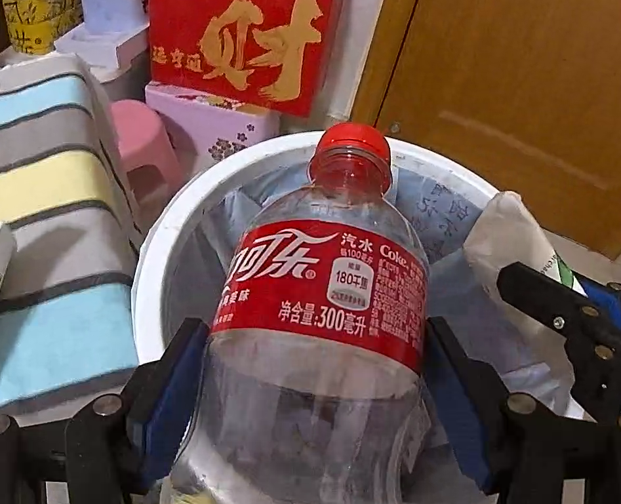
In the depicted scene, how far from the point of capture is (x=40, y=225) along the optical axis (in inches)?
7.11

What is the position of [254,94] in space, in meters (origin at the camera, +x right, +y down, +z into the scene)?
(-0.121, -0.330, 0.801)

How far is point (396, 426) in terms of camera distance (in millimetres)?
91

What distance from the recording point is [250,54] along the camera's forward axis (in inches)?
28.52

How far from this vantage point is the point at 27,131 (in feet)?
0.715

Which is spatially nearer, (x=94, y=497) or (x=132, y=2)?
(x=94, y=497)

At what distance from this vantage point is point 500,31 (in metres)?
0.649

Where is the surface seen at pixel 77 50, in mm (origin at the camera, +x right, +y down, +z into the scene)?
(-513, -426, 692)

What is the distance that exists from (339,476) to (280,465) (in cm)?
1.3

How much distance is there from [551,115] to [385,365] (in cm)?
89.4

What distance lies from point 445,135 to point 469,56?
21.3 centimetres

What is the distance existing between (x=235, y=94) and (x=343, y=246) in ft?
2.623

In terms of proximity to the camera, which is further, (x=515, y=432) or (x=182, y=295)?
(x=182, y=295)

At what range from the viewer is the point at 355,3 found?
0.730m

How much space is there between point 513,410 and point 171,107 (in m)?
0.906

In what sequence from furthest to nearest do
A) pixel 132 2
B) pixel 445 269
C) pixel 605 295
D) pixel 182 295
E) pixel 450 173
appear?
1. pixel 132 2
2. pixel 445 269
3. pixel 450 173
4. pixel 182 295
5. pixel 605 295

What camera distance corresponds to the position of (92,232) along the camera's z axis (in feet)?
0.611

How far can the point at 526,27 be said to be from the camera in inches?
24.49

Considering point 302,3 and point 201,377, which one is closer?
point 201,377

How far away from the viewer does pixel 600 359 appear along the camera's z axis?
0.308 feet

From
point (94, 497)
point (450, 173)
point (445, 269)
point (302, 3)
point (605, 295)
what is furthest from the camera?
point (302, 3)

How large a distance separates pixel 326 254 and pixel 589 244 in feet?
3.893

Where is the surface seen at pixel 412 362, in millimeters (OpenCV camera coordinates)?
(26, 29, 99)
